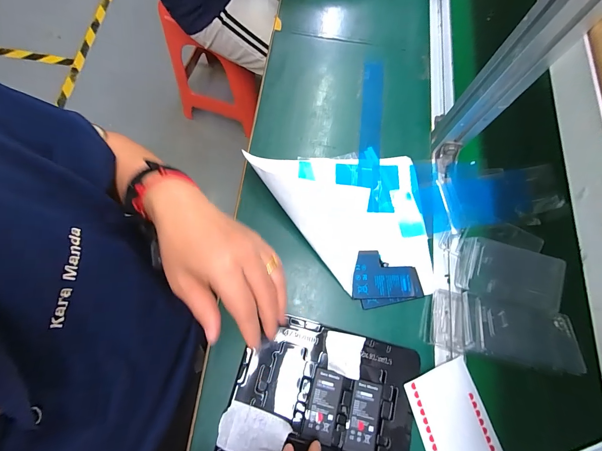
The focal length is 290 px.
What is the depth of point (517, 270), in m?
0.378
